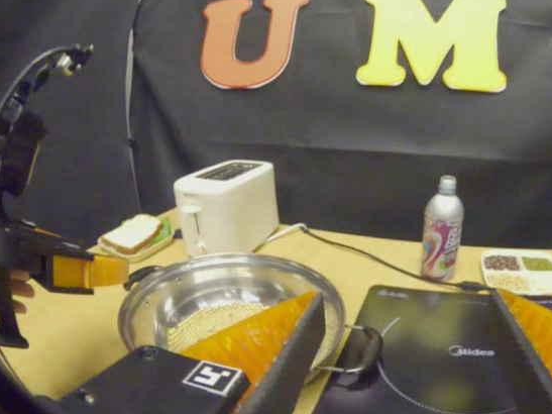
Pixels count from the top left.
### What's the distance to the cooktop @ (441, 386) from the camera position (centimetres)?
24.3cm

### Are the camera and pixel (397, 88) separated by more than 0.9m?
Nope

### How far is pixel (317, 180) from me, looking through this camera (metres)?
0.830m

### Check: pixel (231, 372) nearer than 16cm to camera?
Yep

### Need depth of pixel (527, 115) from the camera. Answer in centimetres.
53.6cm

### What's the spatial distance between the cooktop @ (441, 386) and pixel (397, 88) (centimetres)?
69.5cm

